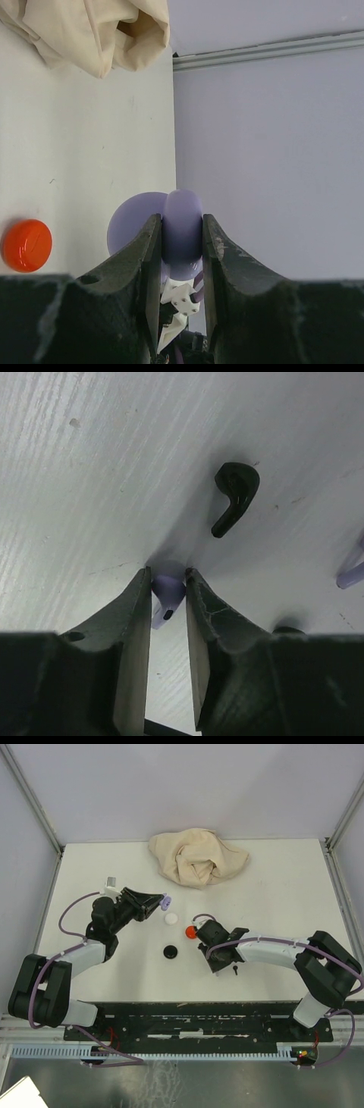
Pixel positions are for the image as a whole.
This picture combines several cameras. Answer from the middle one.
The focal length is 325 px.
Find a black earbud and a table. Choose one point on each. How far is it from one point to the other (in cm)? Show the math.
Black earbud: pixel (233, 495), depth ≈ 12.0 cm
Table: pixel (32, 462), depth ≈ 12.6 cm
Offset in the image plane ≈ 7.9 cm
Depth offset = 12.6 − 12.0 = 0.6 cm
Total distance = √(offset in the image plane² + depth offset²) = √(7.9² + 0.6²) = 7.9 cm
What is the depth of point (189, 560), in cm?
14.6
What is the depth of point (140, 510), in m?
0.135
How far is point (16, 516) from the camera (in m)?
0.138
